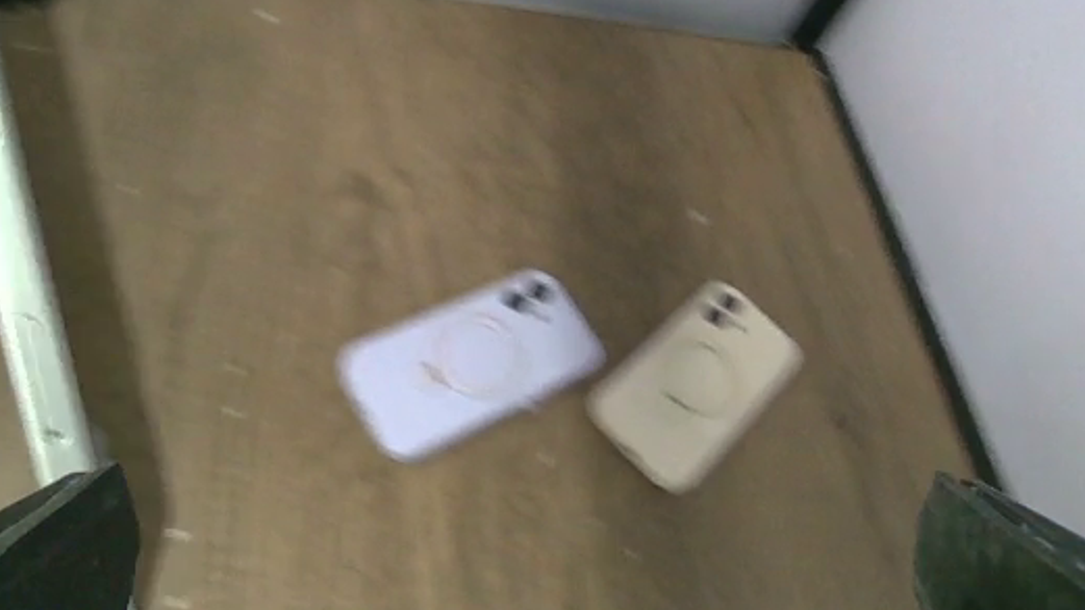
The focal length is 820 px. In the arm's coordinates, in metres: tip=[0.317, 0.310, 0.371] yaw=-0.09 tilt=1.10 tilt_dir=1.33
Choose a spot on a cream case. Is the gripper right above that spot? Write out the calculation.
Cream case: pixel (694, 384)
Where the gripper would land: below the image
Error right in the image: about 0.207 m
Error up in the image: about 0.211 m
Image right, in the arm's axes = (cos(yaw), sin(yaw)) = (cos(-0.09), sin(-0.09)) = (0.996, -0.090)
Image up, in the arm's axes = (-sin(yaw), cos(yaw)) = (0.090, 0.996)
Move = error right * image right + error up * image up = 0.207 * (0.996, -0.090) + 0.211 * (0.090, 0.996) = (0.225, 0.192) m
Target = tip + move = (0.317, 0.310) + (0.225, 0.192) = (0.542, 0.502) m
Distance to move = sqrt(0.225^2 + 0.192^2) = 0.296 m
Lined up (within 0.02 m)? 0.296 >= 0.02, so no
